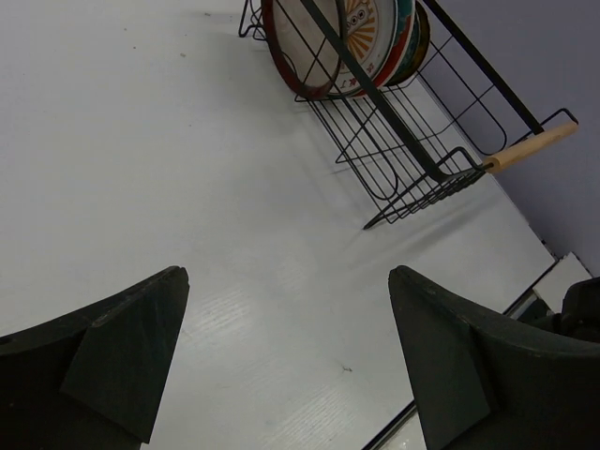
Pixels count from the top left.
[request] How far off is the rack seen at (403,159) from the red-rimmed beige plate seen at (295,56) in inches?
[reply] Around 9.5 in.
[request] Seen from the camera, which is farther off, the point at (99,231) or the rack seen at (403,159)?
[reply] The rack seen at (403,159) is further away.
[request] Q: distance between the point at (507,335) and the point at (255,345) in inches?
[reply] 12.6 in
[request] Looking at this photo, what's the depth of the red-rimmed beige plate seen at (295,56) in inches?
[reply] About 21.9 in.
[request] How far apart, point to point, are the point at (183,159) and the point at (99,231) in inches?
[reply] Roughly 5.0 in.
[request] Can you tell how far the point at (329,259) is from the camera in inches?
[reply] I'd estimate 18.1 in.
